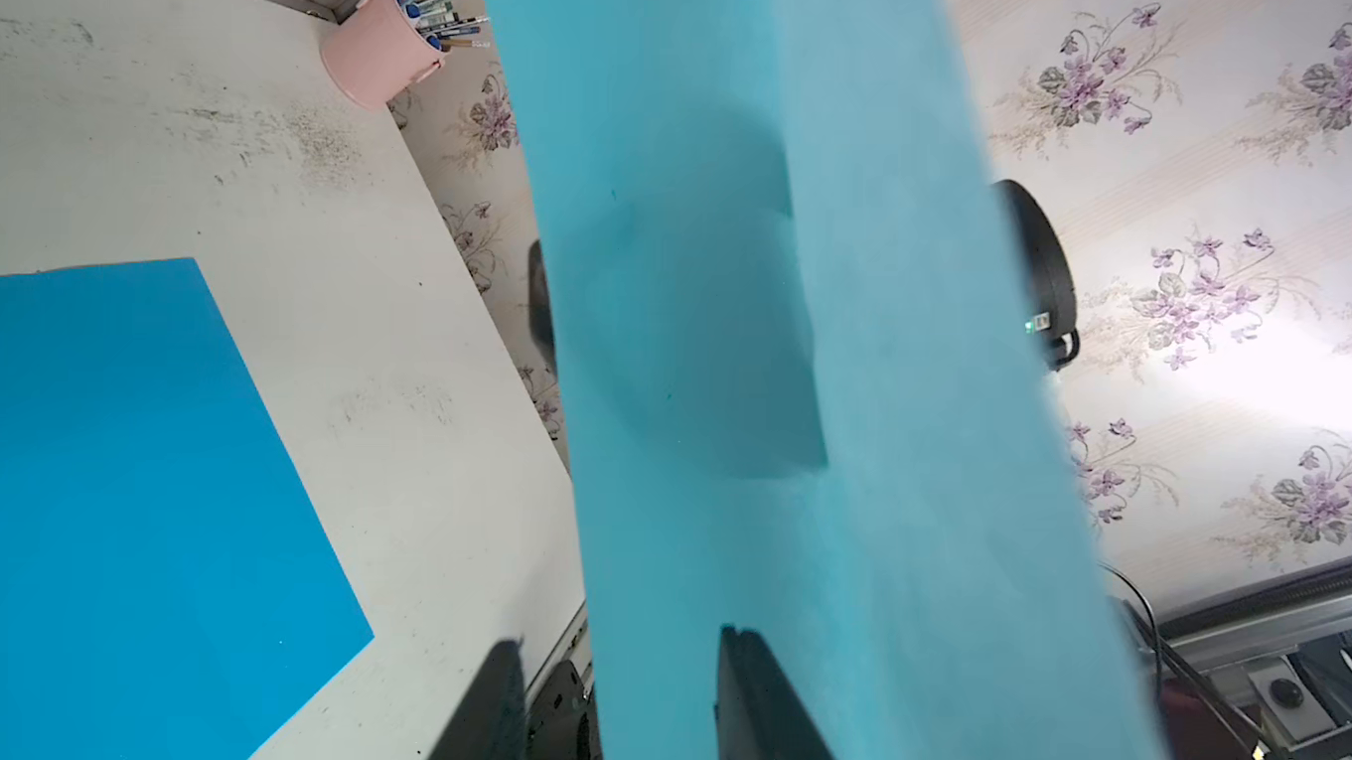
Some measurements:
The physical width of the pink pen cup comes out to 113 millimeters.
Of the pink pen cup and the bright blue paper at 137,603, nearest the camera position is the bright blue paper.
